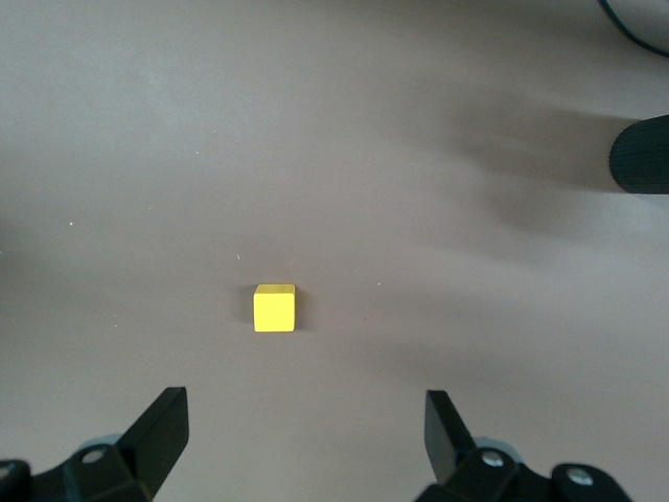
Query: How much distance separates the camera from the block? Reply in plain English. If it isn't there, say "not visible".
Result: Along the camera's viewing axis, the block is 50 centimeters out.
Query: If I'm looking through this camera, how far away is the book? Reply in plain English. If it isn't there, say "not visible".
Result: not visible
